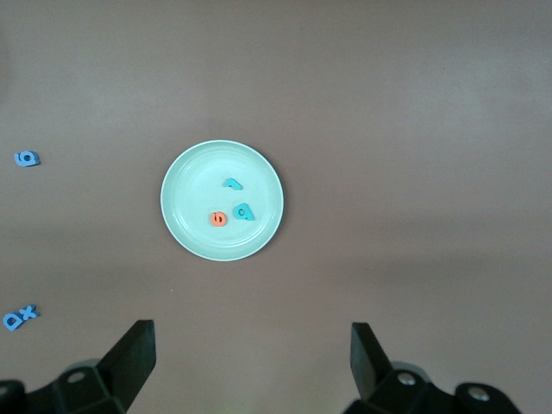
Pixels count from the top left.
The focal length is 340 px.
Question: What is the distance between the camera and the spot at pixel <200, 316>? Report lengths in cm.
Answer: about 60.8 cm

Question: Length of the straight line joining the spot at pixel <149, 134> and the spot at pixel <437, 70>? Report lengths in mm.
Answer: about 476 mm

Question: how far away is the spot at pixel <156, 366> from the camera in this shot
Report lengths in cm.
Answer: about 62.8 cm

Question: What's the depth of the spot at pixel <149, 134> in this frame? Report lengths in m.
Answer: about 0.548 m

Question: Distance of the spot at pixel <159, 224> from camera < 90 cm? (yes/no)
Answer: yes

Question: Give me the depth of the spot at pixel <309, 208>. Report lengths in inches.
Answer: about 22.4 in

